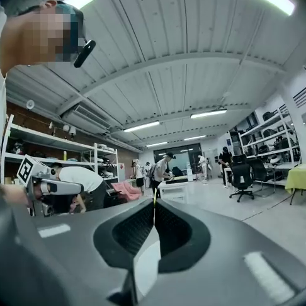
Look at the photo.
Question: Figure out whether the spot at pixel <190, 188> or the spot at pixel <97, 98> is nearer the camera.
Answer: spot at pixel <97, 98>

Question: the depth at the spot at pixel <202, 133> (m)? Round it. Leave out the unit.
Answer: 4.7

Question: what depth is the spot at pixel <68, 137> at
Measure in m. Round it. Leave out the unit.
Answer: 2.2

Question: For this image, determine the depth of the spot at pixel <135, 190>. Measure in m. Round it. Leave out the unit.
Answer: 2.9

